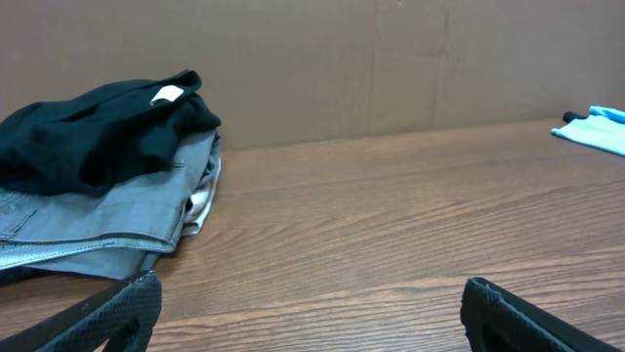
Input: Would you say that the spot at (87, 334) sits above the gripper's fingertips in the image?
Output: no
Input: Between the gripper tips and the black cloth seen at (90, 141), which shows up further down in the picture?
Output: the gripper tips
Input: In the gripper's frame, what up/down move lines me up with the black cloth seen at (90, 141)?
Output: 2.8 cm down
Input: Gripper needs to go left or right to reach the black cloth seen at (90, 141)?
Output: left
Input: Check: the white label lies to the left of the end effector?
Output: yes
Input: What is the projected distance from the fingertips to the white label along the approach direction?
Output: 29.9 cm
